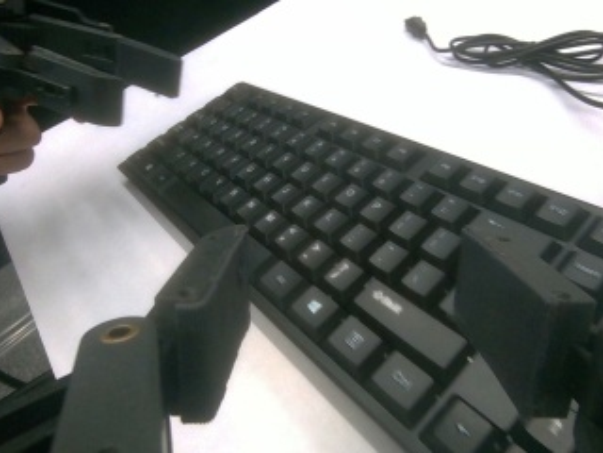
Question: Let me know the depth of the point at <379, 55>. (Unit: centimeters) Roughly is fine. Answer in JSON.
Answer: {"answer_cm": 36}

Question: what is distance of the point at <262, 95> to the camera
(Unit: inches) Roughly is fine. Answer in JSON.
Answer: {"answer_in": 13}

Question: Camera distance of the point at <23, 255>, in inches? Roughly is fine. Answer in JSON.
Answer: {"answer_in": 12}

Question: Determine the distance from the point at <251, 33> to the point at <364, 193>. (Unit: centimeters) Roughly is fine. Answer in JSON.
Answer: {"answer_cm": 37}

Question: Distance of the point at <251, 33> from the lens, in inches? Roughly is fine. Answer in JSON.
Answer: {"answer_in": 20}

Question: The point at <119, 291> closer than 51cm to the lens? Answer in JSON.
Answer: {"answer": true}

